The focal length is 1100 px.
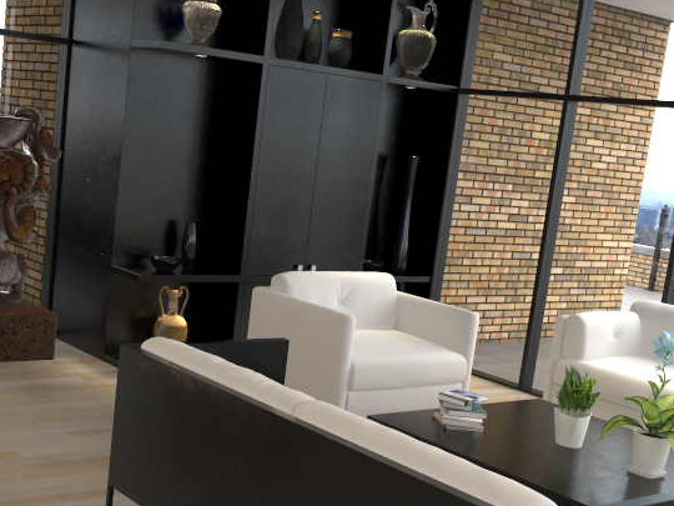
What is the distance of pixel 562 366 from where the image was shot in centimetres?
641

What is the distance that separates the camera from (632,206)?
23.7 feet

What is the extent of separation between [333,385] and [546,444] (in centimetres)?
112

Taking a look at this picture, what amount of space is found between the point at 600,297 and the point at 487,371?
1.11m

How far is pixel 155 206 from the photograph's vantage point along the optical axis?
7.17 meters

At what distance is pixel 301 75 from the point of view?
7343mm

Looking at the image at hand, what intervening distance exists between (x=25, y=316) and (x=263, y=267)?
5.27 ft

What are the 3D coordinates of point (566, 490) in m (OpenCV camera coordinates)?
(0.91, 0.95, 4.41)

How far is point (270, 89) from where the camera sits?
7.19 meters

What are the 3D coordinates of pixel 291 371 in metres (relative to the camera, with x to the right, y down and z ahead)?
(-0.24, 0.63, 5.86)

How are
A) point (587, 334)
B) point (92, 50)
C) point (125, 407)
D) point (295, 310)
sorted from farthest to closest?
point (92, 50) → point (587, 334) → point (295, 310) → point (125, 407)

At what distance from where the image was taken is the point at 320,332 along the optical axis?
569cm

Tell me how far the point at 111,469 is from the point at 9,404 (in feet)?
5.91

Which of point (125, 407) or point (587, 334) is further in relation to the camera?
point (587, 334)

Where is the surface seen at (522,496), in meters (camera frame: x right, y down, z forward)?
(0.48, 0.63, 2.85)

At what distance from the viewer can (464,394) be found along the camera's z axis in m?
5.21

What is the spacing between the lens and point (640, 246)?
23.5ft

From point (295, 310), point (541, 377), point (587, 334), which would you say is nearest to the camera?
point (295, 310)

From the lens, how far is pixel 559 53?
770cm

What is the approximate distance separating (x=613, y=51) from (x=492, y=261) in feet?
5.48

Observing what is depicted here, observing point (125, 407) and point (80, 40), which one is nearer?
point (125, 407)

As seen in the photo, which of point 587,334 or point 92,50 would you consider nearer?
point 587,334

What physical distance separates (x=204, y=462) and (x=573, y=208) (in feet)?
14.5
